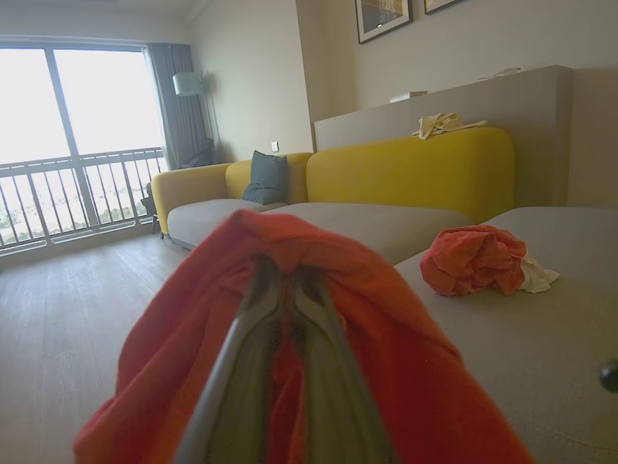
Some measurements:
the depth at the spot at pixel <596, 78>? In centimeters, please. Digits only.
134.1

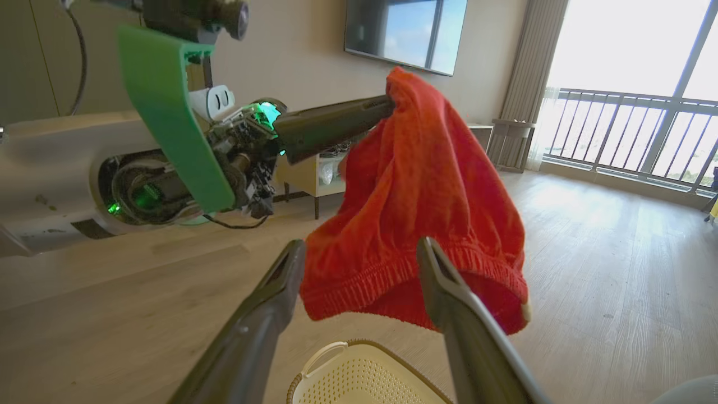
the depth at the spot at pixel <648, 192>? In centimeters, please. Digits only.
256.7

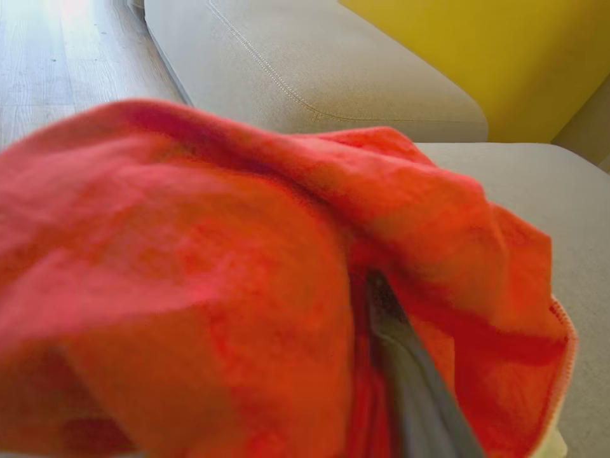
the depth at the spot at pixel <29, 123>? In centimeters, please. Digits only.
81.3

